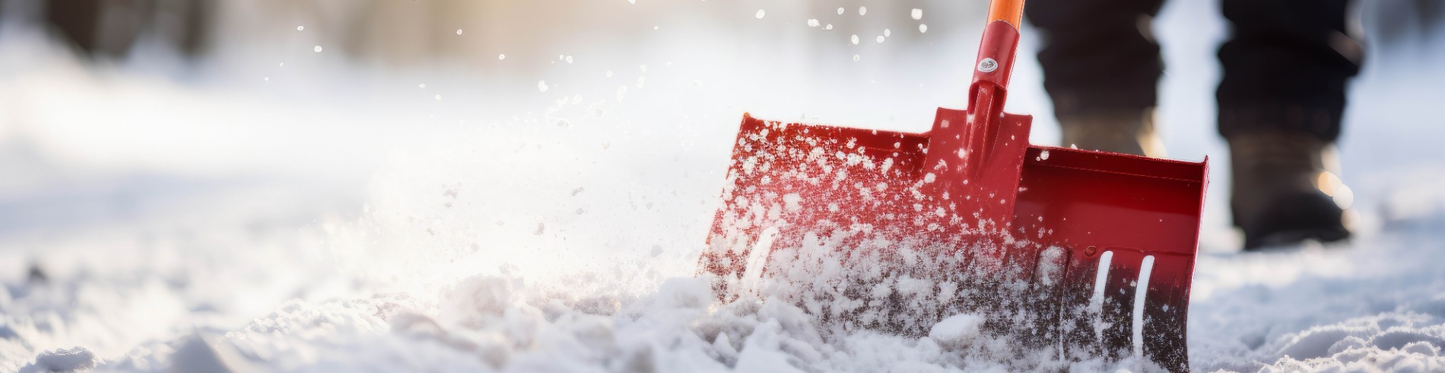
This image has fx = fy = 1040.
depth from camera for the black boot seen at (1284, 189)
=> I'd say 1.4 meters.
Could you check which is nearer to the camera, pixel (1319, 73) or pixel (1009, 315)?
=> Pretty sure it's pixel (1009, 315).
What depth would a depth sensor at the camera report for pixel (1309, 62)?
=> The depth is 1.4 meters.
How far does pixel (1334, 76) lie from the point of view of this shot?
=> Its depth is about 1.4 meters.
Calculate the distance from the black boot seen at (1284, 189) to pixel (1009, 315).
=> The distance is about 0.7 meters.
